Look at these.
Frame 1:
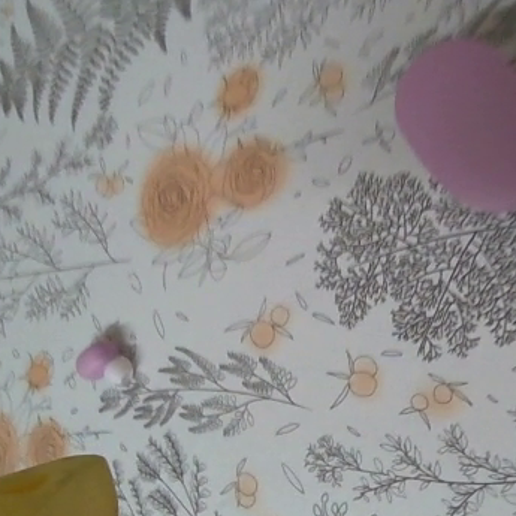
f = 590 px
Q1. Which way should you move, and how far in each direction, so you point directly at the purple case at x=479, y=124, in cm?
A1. The move is 4.3 cm to the right and 3.2 cm up.

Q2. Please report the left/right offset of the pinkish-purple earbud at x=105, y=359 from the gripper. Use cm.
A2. Roughly 10.5 cm to the left for the pinkish-purple earbud at x=105, y=359.

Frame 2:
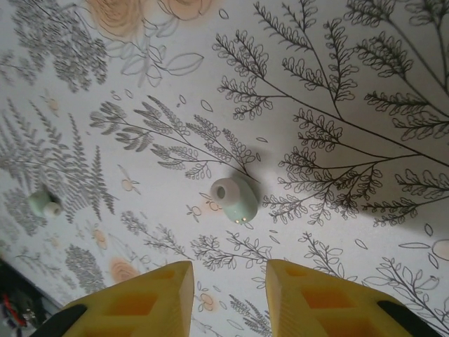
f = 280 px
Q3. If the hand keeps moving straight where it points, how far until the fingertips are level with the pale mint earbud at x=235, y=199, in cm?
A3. About 3.0 cm.

